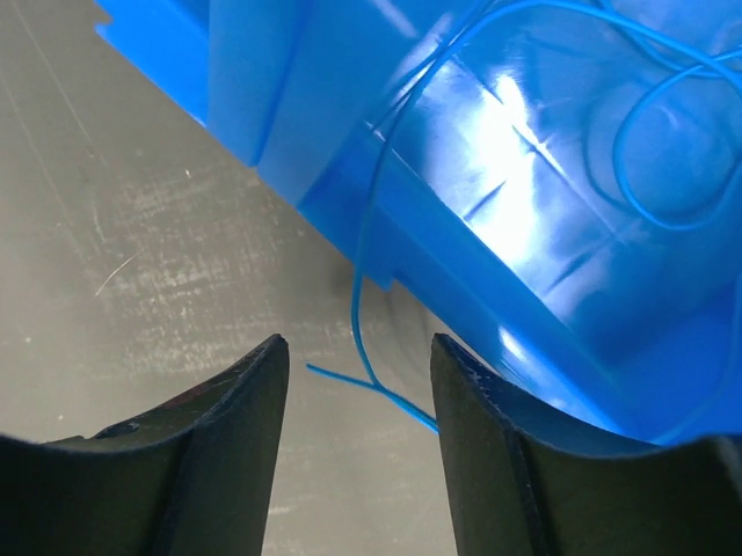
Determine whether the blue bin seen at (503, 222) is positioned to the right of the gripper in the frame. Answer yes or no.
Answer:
Yes
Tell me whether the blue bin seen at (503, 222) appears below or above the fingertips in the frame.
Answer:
Above
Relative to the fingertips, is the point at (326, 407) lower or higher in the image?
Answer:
Lower
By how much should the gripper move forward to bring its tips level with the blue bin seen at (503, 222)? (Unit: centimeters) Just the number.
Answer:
3
